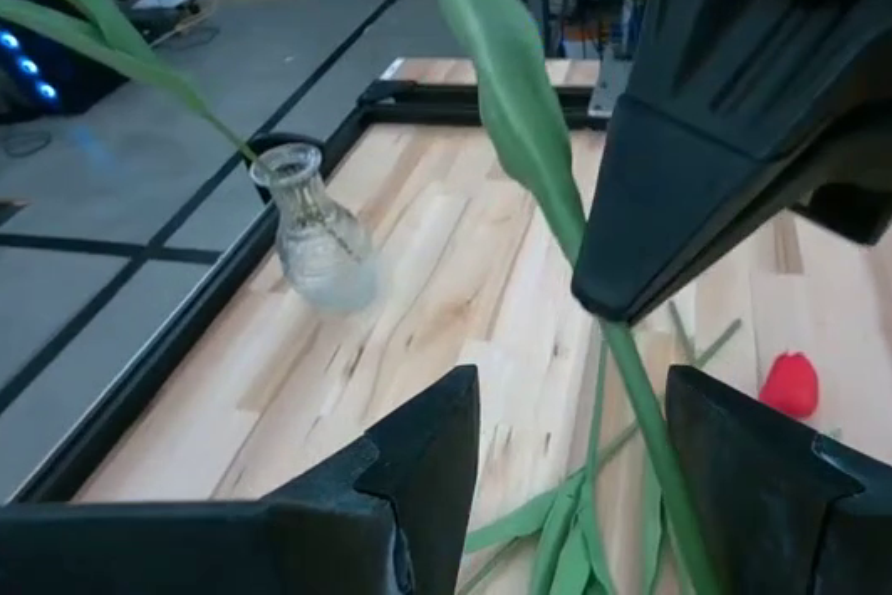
Input: Which vertical adjustment, up or down in the camera picture, aims the jaws straight at the broad green leaf @ column 572, row 570?
Output: down
Input: Along the direction of approach, how far does the broad green leaf @ column 572, row 570 lie ahead of the tips? A rough figure will do.
Output: 13 cm
